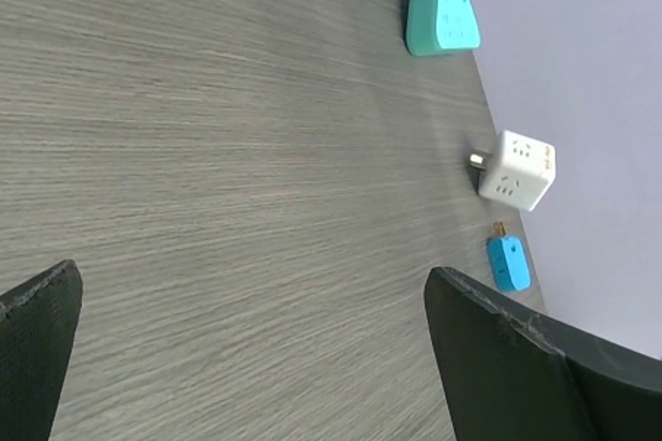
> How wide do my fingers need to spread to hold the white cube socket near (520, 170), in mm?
around 85 mm
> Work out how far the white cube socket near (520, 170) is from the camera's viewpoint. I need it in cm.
around 56.4 cm
